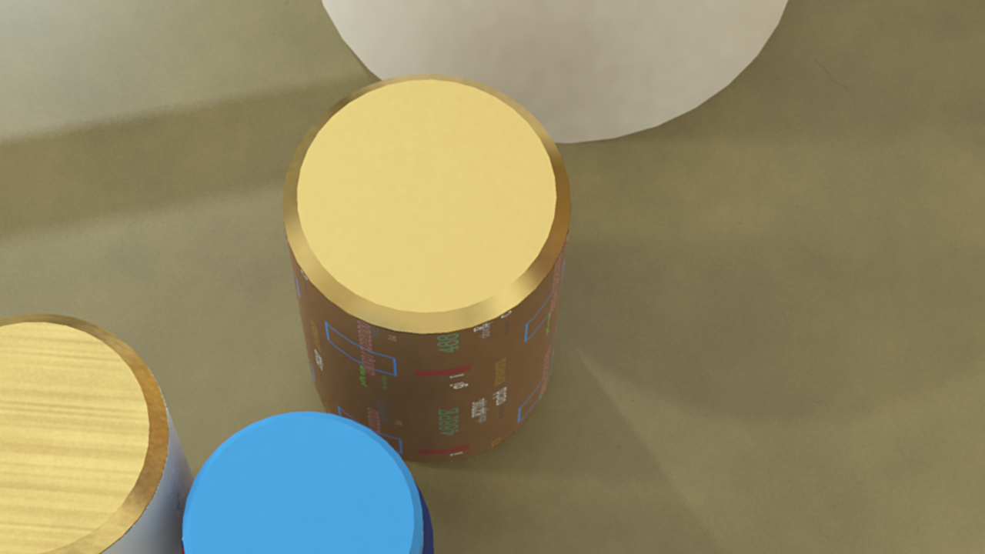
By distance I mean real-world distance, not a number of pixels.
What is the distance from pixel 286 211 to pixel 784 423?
179 millimetres

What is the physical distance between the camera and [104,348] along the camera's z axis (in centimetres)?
48.6

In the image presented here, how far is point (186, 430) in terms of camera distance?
60.6cm

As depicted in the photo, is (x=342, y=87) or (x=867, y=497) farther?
(x=342, y=87)

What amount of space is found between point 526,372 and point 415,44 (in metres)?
0.114

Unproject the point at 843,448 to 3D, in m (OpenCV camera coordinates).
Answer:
(0.105, 0.051, 0.607)

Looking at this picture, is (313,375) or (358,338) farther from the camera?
(313,375)

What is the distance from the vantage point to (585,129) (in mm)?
640

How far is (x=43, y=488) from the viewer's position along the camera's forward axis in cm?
47.1

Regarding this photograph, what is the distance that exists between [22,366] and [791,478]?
0.778 feet

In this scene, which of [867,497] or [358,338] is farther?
[867,497]

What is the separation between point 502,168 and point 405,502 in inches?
3.70

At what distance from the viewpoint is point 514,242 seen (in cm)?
51.2

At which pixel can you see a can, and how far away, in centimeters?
[429, 261], 50.9 centimeters

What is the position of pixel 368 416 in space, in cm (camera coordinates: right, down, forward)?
(-3.5, 3.9, 57.4)

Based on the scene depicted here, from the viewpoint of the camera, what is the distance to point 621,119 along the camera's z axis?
2.090 ft

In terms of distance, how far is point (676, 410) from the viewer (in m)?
0.611

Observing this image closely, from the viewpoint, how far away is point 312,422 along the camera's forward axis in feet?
1.594
